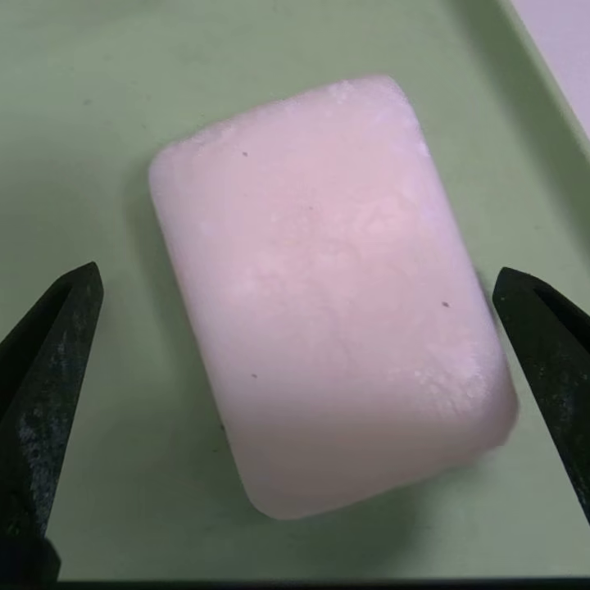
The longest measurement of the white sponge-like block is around 82 mm.
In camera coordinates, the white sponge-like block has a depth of 105 mm.
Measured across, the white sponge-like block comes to 57 mm.
